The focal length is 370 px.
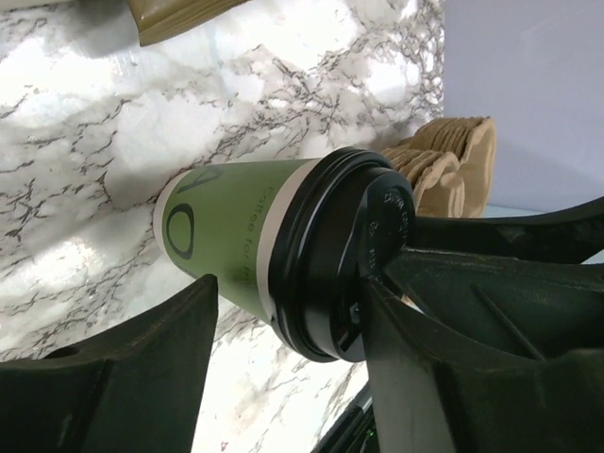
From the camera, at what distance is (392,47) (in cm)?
35.6

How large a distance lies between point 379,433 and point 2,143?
0.569ft

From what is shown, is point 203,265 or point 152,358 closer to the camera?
point 152,358

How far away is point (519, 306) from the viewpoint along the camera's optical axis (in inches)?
5.75

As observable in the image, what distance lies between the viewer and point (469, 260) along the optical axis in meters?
0.150

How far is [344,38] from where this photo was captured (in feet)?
0.981

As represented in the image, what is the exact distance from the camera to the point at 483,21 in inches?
17.42

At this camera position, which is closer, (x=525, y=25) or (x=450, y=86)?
(x=525, y=25)

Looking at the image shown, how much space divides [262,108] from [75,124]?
0.382 ft

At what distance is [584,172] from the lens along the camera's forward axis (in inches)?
17.49

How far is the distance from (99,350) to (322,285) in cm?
7.3

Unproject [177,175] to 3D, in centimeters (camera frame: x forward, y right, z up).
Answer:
(20.8, -7.1, 3.2)

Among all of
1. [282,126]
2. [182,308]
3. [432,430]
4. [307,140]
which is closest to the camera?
[432,430]

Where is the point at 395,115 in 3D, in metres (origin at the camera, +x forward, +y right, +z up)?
(0.385, 0.095, 0.121)

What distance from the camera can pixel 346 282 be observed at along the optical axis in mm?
130

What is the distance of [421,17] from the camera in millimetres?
391

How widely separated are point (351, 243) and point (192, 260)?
9.0cm
